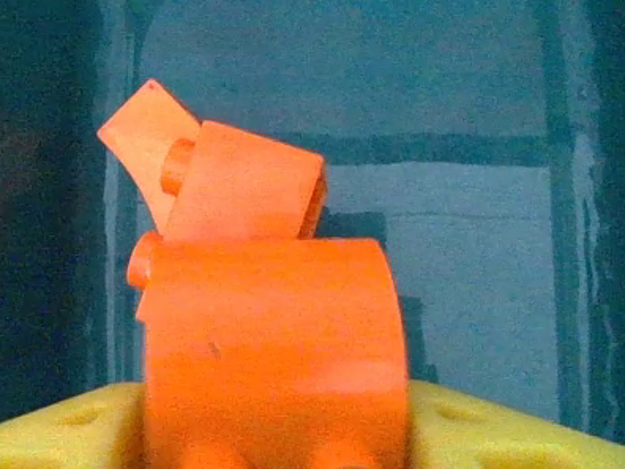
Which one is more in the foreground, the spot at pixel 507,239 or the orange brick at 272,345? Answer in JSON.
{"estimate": "orange brick at 272,345"}
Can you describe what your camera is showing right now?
Orange toy bricks, one large with a curved side and smaller ones beyond it, are in front of me. Yellow gripper fingers reach in from the lower left and right corners. Behind them is a teal-blue surface with darker bands and some shiny streaks.
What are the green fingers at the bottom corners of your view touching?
The fingers at the bottom corners are yellow, not green, and they are on either side of the large orange brick.
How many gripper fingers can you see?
I can see two gripper fingers, one on each side.
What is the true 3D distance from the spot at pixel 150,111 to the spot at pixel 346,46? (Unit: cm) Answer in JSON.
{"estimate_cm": 5.9}
